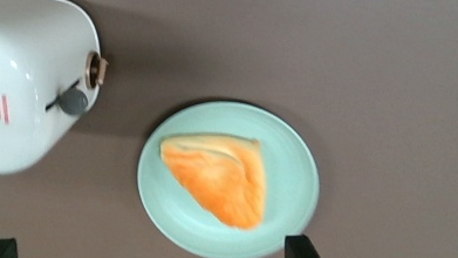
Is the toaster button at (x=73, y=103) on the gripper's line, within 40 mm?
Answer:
Nope.
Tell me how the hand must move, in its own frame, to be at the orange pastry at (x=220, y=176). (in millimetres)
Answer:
Right 46 mm; down 90 mm; forward 307 mm.
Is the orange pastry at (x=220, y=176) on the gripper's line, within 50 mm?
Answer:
Nope.
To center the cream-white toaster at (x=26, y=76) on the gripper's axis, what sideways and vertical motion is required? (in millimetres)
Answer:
Left 111 mm; up 29 mm.
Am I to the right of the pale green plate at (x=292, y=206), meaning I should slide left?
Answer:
Nope.
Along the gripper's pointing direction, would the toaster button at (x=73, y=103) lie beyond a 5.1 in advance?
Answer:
Yep.
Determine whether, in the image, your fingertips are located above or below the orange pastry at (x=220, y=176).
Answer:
Below.
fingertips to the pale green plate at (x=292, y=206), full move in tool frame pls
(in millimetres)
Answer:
Right 130 mm; down 139 mm; forward 342 mm.
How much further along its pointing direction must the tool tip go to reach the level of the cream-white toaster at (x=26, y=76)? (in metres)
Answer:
0.192 m.
